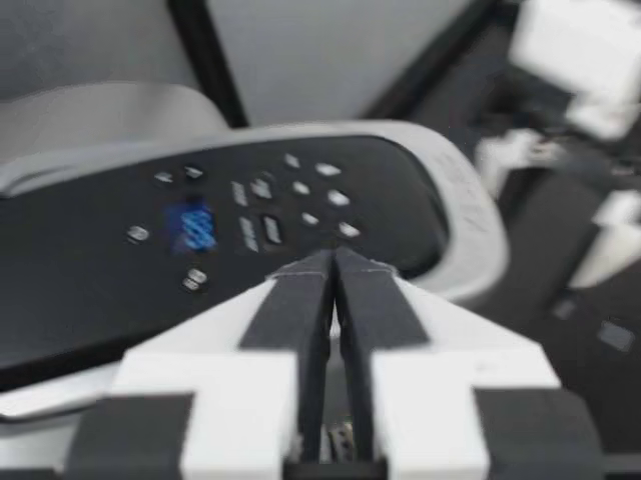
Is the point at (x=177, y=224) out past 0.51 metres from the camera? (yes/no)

no

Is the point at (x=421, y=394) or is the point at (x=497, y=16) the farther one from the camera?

point at (x=497, y=16)

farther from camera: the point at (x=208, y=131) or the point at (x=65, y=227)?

point at (x=208, y=131)

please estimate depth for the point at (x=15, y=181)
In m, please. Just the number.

0.280

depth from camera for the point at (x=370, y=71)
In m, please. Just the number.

0.648

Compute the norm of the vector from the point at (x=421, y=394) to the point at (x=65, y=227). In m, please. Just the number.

0.223

